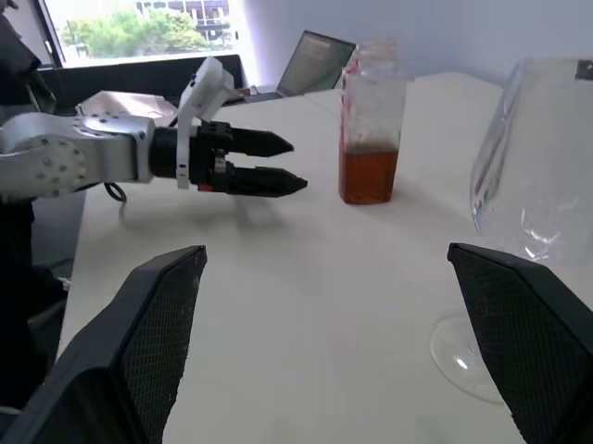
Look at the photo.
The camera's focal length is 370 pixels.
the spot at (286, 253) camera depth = 34.6 centimeters
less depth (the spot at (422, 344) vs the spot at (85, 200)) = the spot at (422, 344)
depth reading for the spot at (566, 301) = 6.7 centimeters
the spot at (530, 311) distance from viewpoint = 7.0 centimeters
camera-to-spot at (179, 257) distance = 8.8 centimeters
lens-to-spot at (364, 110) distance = 35.5 centimeters
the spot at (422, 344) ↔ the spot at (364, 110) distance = 22.0 centimeters
